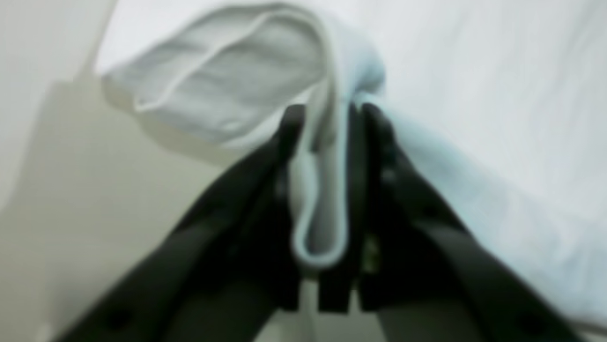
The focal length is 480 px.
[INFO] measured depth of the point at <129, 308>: 2.6 inches
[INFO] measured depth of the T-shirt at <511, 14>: 8.8 inches
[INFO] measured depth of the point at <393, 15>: 8.2 inches
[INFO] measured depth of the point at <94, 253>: 7.0 inches
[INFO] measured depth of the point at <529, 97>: 8.6 inches
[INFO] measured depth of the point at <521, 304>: 2.5 inches
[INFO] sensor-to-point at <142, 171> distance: 7.1 inches
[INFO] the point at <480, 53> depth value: 8.6 inches
